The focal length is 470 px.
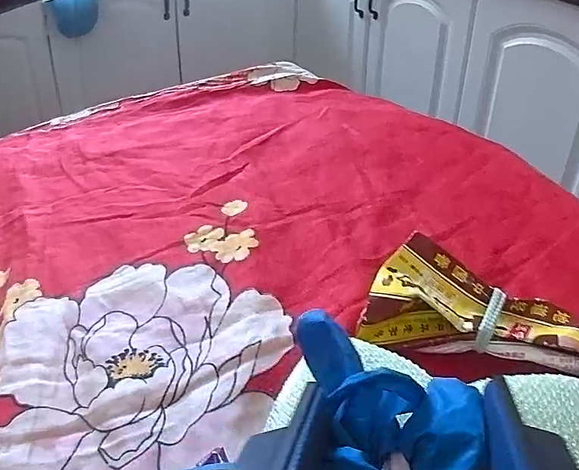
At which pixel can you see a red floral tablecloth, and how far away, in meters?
[135, 168], 0.352 meters

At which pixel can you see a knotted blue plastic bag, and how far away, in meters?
(400, 448), 0.100 meters

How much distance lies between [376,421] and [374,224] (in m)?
0.181

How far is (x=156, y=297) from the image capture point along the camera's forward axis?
0.231m

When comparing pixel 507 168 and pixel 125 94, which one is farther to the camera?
pixel 125 94

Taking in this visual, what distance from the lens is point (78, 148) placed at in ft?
1.295

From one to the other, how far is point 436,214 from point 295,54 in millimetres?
1410

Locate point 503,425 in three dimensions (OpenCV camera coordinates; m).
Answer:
(0.044, 0.040, 0.085)

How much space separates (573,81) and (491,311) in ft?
2.178

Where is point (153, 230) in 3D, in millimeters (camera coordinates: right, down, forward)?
(-85, -4, 281)

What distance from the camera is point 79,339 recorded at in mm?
207

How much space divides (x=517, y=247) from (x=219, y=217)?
0.596 feet

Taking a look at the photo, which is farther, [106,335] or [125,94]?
[125,94]

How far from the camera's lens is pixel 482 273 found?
0.234 meters

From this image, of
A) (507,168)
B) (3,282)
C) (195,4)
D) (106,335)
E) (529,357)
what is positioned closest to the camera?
(529,357)

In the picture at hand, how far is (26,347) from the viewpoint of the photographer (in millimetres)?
201

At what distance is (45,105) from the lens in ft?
4.146

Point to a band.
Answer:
(490, 320)

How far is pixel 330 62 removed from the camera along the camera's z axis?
4.493 ft

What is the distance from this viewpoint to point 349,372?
0.108 metres
